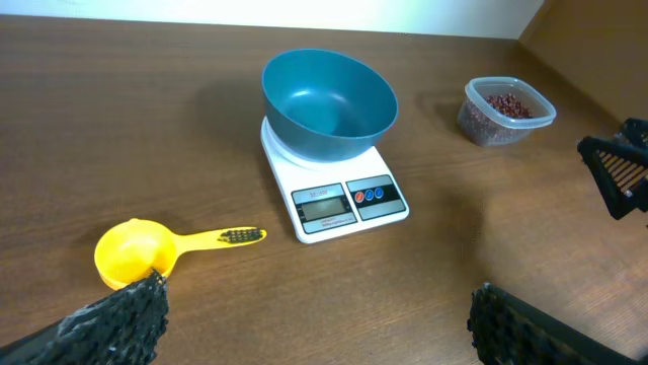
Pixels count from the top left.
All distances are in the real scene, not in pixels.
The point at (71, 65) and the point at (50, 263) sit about 31 cm from each other.
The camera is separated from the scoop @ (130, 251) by 31 cm.
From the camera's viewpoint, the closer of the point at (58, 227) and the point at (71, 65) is the point at (58, 227).
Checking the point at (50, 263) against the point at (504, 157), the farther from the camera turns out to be the point at (504, 157).
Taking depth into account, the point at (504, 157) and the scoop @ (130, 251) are 58 cm apart.
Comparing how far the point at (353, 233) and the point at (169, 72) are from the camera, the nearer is the point at (353, 233).
